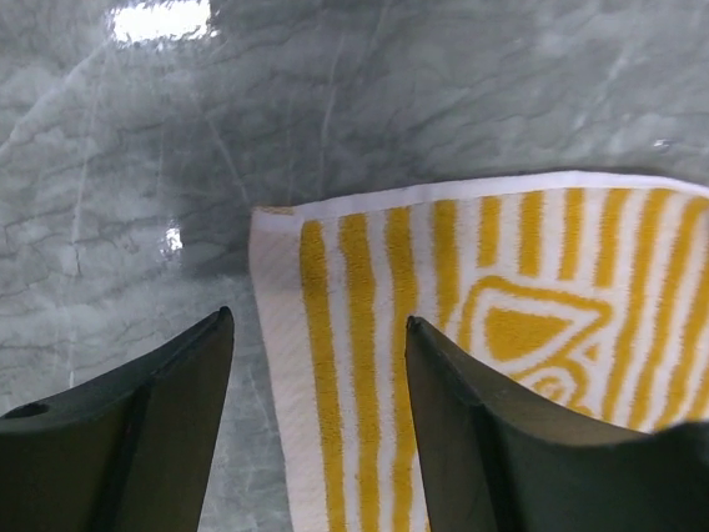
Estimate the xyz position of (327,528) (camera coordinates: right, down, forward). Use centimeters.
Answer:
(-1.3, 12.8, 23.6)

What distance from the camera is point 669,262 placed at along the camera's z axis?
0.637 ft

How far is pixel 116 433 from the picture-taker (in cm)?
7.2

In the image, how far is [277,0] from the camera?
0.134m

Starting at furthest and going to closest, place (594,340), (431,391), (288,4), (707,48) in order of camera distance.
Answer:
(594,340)
(707,48)
(288,4)
(431,391)

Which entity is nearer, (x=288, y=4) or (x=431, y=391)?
(x=431, y=391)

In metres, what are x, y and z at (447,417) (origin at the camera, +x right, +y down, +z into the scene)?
(0.017, 0.029, 0.092)

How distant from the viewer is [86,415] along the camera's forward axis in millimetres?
70

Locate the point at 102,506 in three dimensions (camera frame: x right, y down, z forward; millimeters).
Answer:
(-36, 35, 68)

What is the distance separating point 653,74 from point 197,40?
0.145m

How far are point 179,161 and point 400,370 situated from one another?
114 millimetres

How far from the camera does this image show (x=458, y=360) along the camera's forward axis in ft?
0.348

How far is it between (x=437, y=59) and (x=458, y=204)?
0.155 ft

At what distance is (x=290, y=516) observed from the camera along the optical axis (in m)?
0.230

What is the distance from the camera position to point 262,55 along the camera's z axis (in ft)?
0.458

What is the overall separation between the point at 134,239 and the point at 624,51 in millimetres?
169

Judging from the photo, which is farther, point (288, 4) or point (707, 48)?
point (707, 48)

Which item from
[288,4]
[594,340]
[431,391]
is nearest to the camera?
[431,391]

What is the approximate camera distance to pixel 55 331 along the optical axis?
0.549 ft

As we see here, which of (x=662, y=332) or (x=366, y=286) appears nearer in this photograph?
(x=366, y=286)

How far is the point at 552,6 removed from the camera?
0.484 ft

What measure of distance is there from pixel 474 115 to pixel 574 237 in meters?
0.062

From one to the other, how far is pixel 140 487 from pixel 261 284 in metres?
0.097
